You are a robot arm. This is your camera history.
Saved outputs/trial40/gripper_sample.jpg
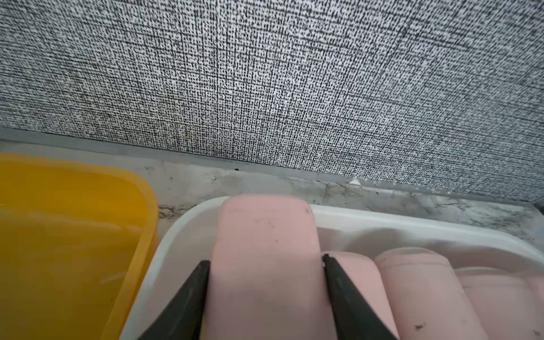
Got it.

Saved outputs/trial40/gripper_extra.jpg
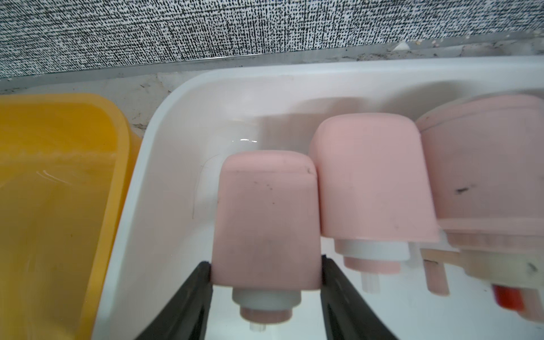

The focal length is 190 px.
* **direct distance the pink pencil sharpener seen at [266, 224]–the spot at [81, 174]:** 8.8 inches
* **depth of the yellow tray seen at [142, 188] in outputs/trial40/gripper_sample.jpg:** 6.5 inches
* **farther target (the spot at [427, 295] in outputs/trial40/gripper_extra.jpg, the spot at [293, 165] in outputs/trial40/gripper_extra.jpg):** the spot at [427, 295] in outputs/trial40/gripper_extra.jpg
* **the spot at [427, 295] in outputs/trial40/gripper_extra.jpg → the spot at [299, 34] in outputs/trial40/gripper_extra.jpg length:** 10.4 inches
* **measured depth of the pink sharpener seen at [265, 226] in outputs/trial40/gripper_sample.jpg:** 3.3 inches
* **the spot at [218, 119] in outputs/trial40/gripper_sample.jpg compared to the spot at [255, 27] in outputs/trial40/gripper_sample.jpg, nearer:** the spot at [255, 27] in outputs/trial40/gripper_sample.jpg
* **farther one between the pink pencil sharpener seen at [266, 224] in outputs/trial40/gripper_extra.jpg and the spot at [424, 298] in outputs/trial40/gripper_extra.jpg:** the spot at [424, 298] in outputs/trial40/gripper_extra.jpg
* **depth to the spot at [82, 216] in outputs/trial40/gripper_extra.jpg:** 7.6 inches
